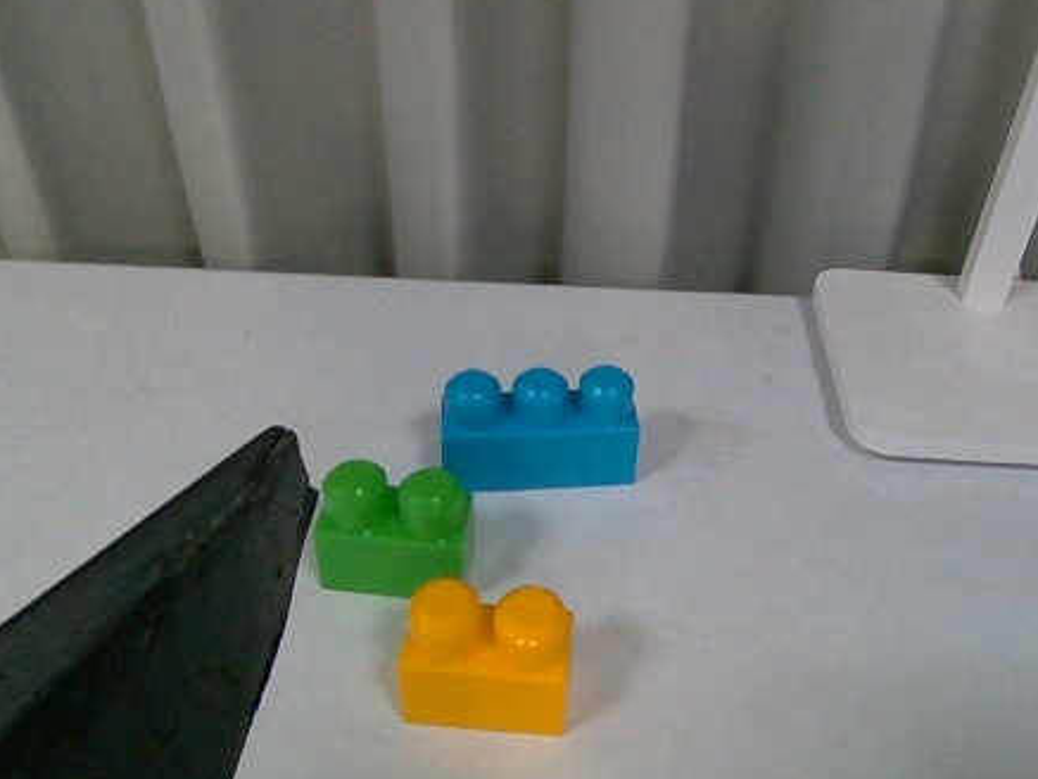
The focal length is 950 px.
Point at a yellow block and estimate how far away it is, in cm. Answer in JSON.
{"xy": [485, 661], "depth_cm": 34.9}
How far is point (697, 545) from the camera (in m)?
0.46
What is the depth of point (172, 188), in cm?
69.7
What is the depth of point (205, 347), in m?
0.57
